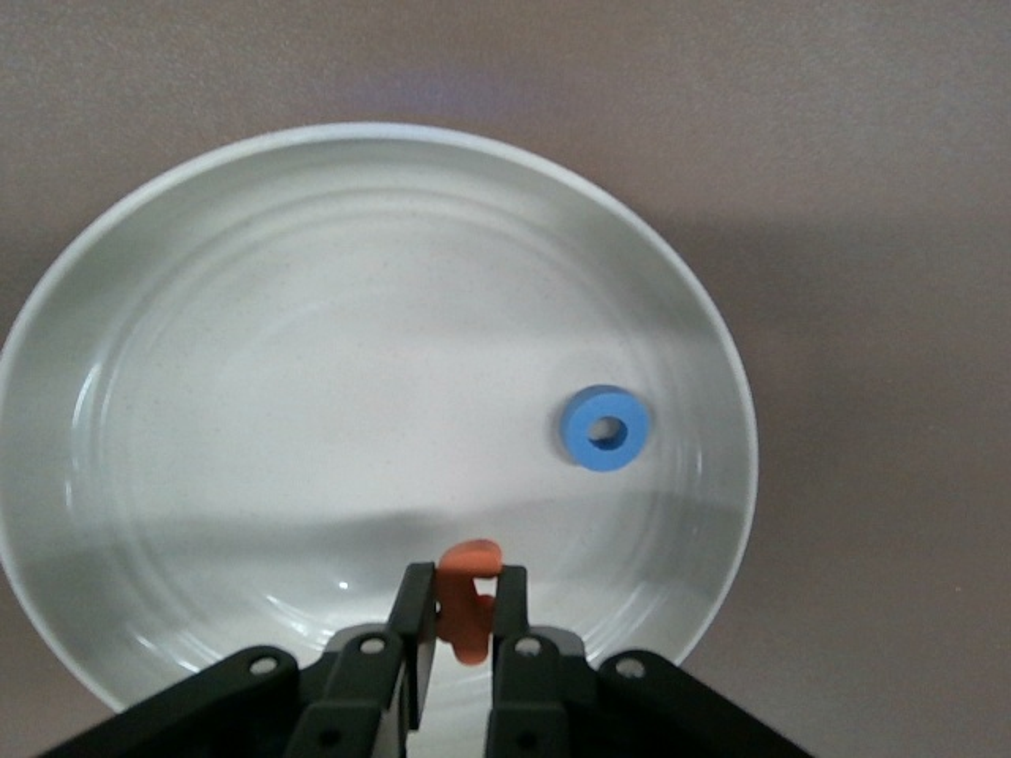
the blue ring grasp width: 1.0in
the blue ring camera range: 6.8in
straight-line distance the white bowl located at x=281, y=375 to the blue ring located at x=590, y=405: 3.4in
